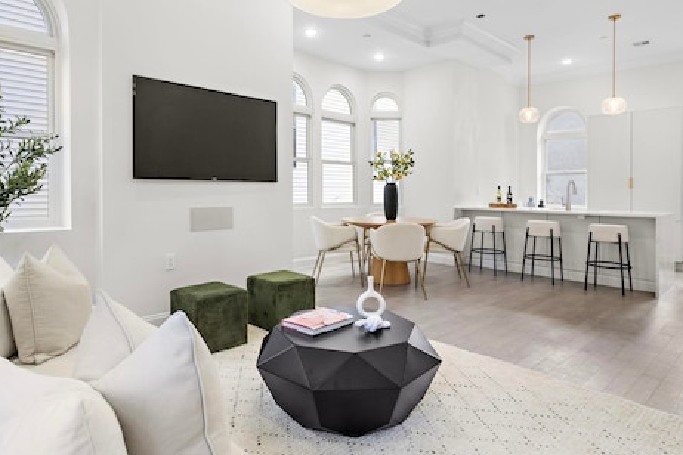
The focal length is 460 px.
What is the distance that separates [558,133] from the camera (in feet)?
27.8

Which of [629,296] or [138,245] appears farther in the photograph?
[629,296]

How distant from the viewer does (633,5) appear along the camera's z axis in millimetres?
5249

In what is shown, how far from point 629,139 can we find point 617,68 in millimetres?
1338

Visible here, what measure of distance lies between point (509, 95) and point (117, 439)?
9.06m

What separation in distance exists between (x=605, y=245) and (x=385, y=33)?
3.80 metres

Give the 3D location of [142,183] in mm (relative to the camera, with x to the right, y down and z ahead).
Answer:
(-1584, -352, 3558)

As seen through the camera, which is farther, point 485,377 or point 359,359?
point 485,377

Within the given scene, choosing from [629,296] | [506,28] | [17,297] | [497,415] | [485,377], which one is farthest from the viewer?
[506,28]

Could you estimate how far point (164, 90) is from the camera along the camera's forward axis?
3.60 metres

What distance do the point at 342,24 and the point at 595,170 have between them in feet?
15.7

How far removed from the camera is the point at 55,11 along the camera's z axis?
10.9ft

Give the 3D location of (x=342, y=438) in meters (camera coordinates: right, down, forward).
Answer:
(0.00, 0.97, 2.20)

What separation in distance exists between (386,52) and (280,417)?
18.5 ft

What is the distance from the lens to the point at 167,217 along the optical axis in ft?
12.2

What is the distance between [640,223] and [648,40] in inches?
117

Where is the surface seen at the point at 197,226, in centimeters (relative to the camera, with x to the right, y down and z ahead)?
(-125, -1, 391)

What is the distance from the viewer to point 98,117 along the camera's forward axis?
11.2 ft

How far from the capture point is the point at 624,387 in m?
2.79

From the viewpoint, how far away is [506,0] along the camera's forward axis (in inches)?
203

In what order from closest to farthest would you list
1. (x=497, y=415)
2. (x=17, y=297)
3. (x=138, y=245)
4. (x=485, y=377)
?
(x=17, y=297) → (x=497, y=415) → (x=485, y=377) → (x=138, y=245)

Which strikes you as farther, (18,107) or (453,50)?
(453,50)

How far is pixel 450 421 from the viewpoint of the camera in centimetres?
236
